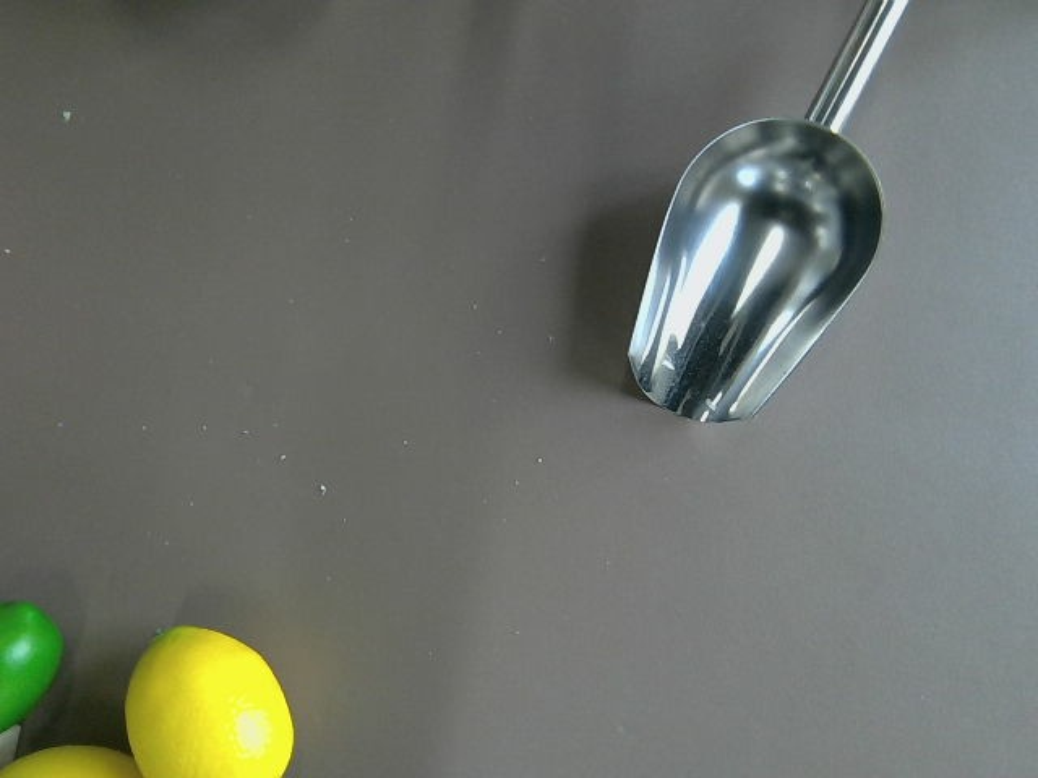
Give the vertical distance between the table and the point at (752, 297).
approximately 0.021m

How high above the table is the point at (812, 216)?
approximately 0.031m

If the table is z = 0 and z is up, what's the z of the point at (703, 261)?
approximately 0.022m

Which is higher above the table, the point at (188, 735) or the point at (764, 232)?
the point at (188, 735)

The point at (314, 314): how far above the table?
approximately 0.000m

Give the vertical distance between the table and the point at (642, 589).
approximately 0.000m

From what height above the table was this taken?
approximately 0.385m

